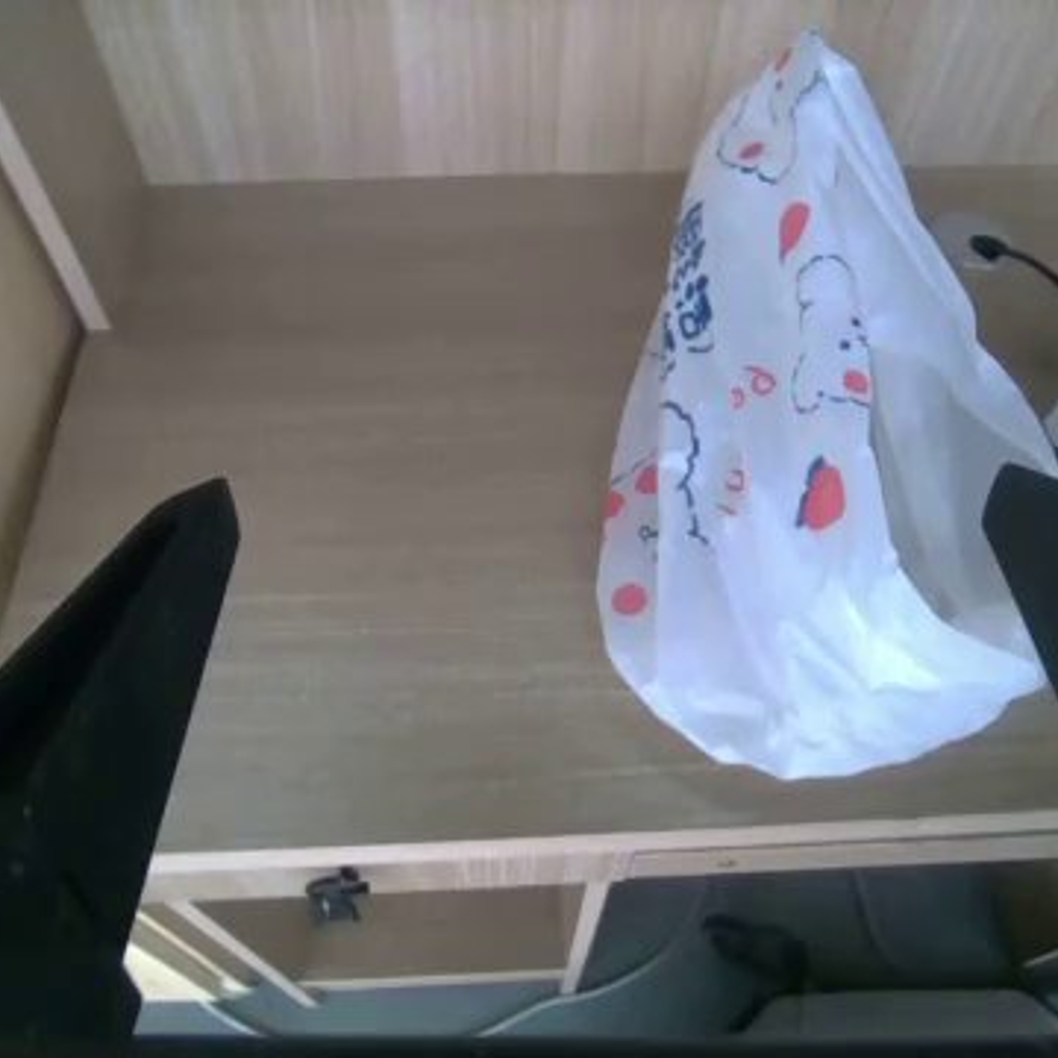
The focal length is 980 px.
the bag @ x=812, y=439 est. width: 21.4 centimeters.
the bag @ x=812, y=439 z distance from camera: 39.0 centimeters.
